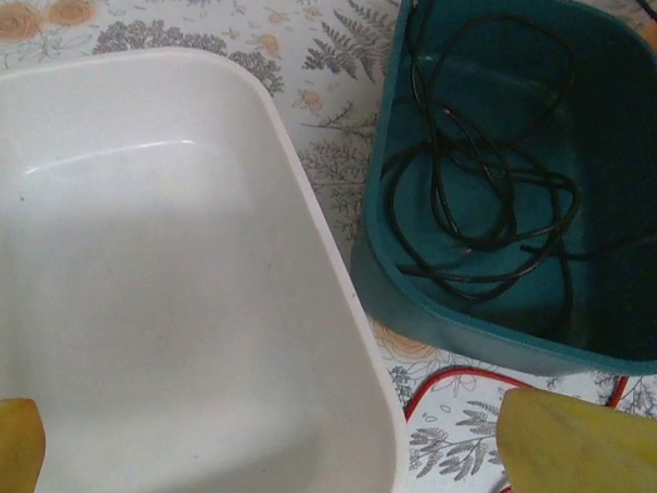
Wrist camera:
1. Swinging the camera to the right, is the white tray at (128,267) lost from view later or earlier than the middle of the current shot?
earlier
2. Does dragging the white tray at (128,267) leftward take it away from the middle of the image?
yes
